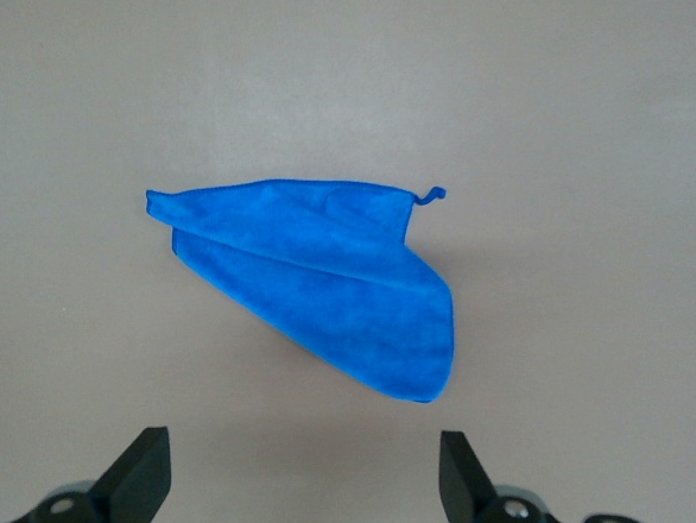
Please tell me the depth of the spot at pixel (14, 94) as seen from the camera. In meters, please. 0.457 meters
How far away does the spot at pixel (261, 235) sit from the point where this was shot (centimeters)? 47.7 centimeters
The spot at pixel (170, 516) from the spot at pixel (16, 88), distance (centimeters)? 49.9 centimeters
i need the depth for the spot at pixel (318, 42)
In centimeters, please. 45.7 centimeters
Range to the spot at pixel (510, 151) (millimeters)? 477 millimeters
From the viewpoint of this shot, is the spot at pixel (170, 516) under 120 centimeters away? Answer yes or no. yes
